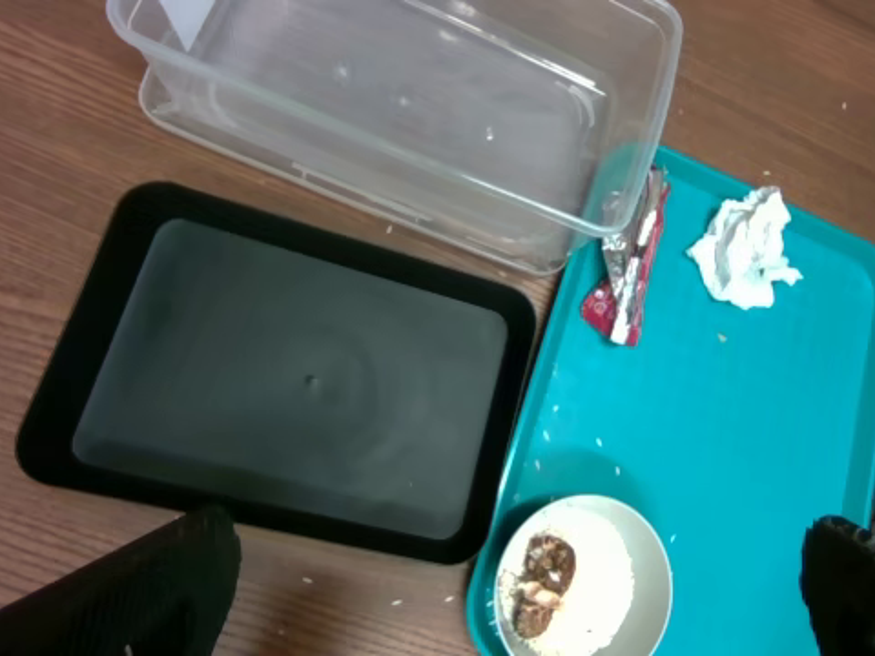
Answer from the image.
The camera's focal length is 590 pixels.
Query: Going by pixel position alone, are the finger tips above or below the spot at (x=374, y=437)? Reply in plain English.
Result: In the picture, the finger tips are below the spot at (x=374, y=437).
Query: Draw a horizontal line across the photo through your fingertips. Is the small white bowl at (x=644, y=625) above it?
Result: No.
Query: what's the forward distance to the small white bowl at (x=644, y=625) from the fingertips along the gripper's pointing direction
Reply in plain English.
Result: Roughly 19.6 cm.
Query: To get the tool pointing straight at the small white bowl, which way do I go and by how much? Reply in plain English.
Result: It needs 8.2 cm to the right and 27.9 cm down.
